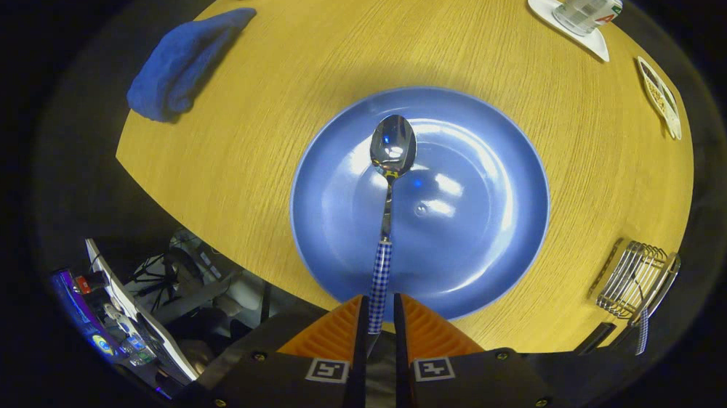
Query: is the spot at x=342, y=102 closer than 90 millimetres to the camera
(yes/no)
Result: No.
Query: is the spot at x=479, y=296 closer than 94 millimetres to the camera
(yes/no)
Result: No.
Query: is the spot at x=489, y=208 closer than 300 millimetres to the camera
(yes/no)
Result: Yes.
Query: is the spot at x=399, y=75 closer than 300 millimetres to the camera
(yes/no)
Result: Yes.
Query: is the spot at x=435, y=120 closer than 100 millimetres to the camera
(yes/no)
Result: No.
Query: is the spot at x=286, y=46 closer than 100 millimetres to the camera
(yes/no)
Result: No.
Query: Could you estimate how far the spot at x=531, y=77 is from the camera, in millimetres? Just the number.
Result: 157
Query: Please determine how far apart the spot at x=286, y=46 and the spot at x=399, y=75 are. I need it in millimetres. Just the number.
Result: 136
